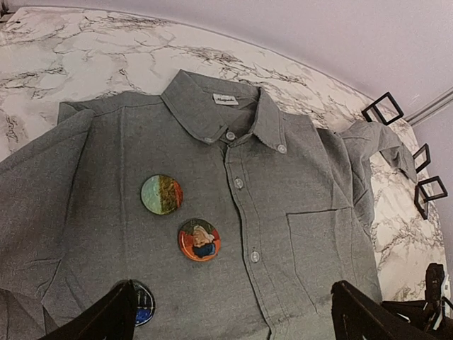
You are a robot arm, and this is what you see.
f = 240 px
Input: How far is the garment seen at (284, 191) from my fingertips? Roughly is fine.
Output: 0.23 metres.
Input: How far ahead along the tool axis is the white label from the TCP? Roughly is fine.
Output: 0.27 metres.
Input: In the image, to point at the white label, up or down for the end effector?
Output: Up.
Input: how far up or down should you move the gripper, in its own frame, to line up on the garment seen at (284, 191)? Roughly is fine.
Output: Down: 0.06 metres.
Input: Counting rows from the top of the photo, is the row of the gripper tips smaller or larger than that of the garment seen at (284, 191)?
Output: Larger.
